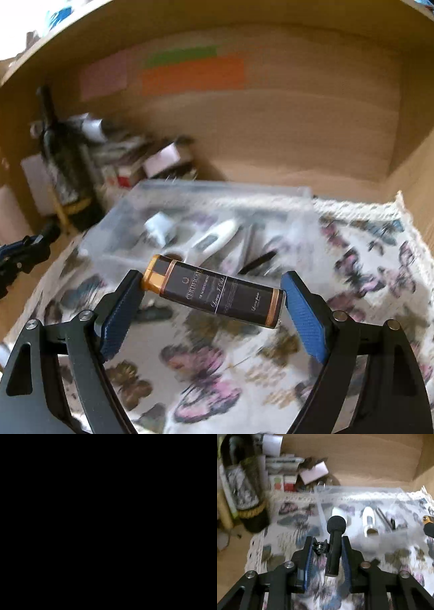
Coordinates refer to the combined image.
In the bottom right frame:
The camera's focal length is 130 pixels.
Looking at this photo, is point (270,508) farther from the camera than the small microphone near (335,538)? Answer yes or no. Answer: yes
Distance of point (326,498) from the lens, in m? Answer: approximately 0.336 meters
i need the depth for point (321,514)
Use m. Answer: approximately 0.221 meters
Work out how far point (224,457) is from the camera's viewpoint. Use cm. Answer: approximately 14.7 centimeters
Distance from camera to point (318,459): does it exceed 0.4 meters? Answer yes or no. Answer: no
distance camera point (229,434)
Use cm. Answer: approximately 13.2 centimeters
